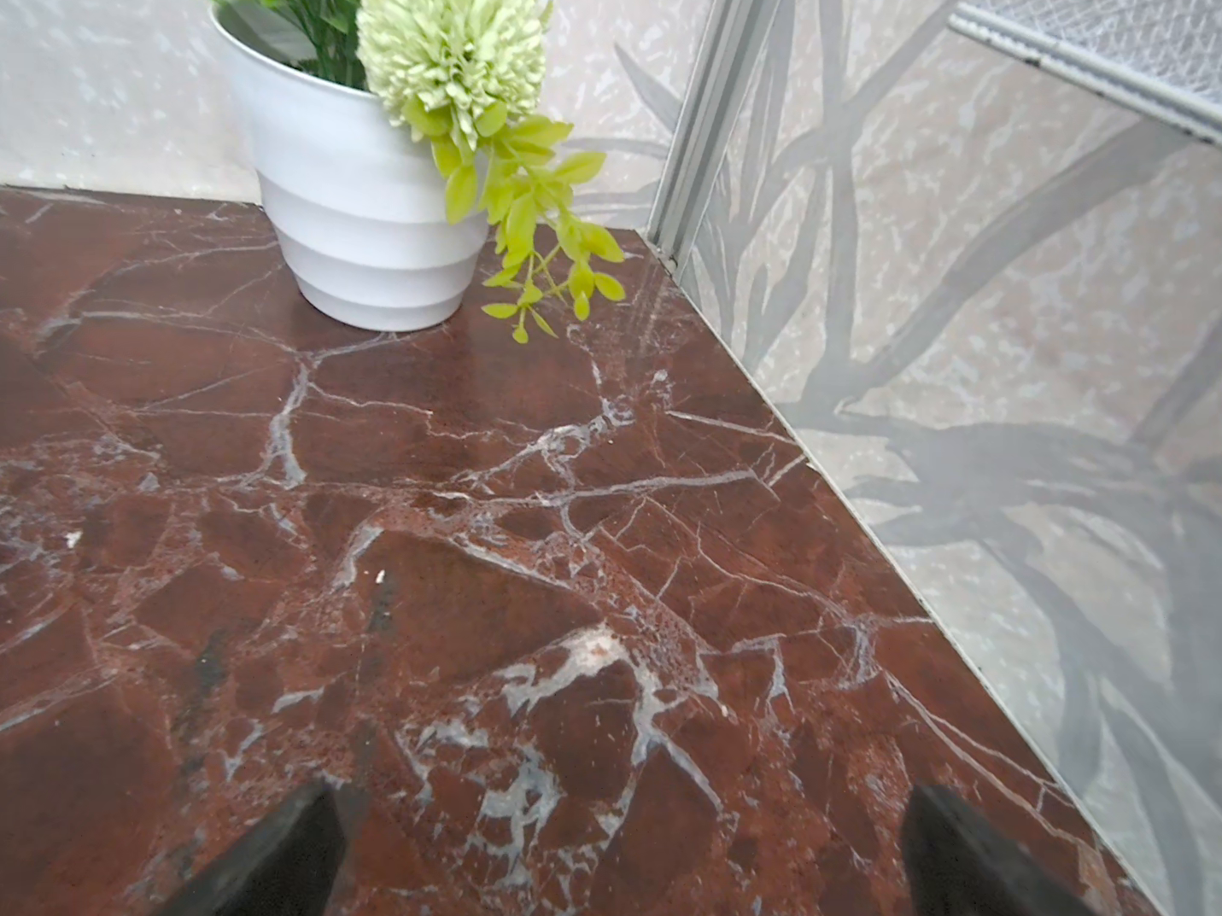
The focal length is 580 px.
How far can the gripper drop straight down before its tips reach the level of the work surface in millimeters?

Approx. 103 millimetres

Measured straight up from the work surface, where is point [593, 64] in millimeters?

Approx. 97 millimetres

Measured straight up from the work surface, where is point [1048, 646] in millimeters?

Approx. 0 millimetres

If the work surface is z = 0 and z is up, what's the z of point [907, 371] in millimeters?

Approx. 43 millimetres

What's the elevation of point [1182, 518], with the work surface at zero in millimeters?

Approx. 81 millimetres

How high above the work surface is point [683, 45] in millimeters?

Approx. 120 millimetres

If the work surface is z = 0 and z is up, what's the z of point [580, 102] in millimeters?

Approx. 72 millimetres

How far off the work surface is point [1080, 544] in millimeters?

Approx. 43 millimetres

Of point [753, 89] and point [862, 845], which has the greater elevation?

Point [753, 89]

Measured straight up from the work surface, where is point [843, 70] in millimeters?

Approx. 148 millimetres

